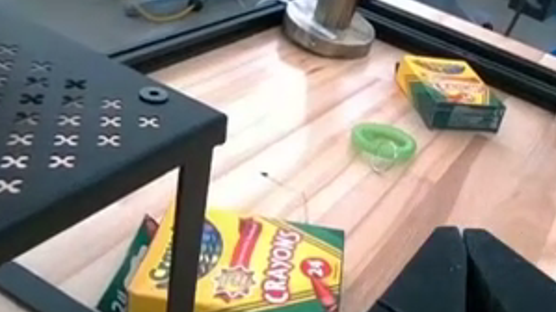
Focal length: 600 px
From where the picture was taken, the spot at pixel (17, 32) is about 24 centimeters away.
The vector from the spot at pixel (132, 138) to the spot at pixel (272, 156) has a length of 25 centimeters.
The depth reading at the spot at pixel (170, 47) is 55 centimeters.
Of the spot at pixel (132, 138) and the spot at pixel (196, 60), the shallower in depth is the spot at pixel (132, 138).
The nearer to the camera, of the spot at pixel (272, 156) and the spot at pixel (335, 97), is the spot at pixel (272, 156).
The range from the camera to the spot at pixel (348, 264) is 36 centimeters.
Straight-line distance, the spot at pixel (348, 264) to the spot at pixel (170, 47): 28 centimeters.
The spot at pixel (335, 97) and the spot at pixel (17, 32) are 33 centimeters apart.
